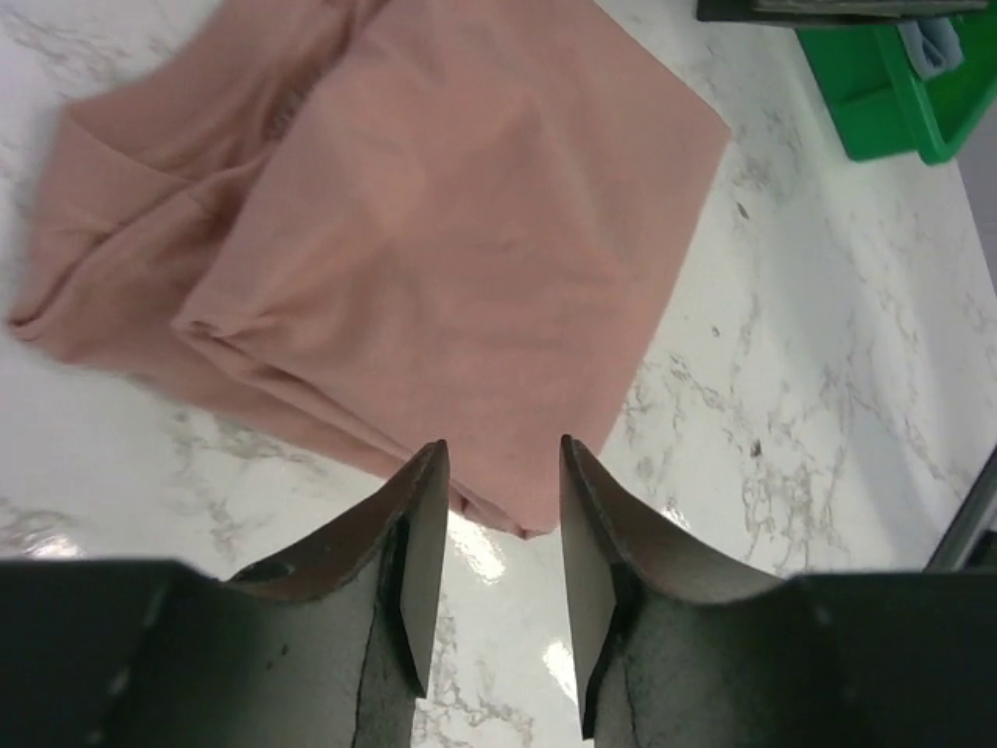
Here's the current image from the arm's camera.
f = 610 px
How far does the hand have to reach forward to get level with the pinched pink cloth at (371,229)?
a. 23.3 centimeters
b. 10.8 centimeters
b
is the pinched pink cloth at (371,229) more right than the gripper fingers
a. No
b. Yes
a
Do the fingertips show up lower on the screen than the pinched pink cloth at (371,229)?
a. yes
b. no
a
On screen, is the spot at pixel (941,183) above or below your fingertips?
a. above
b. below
a
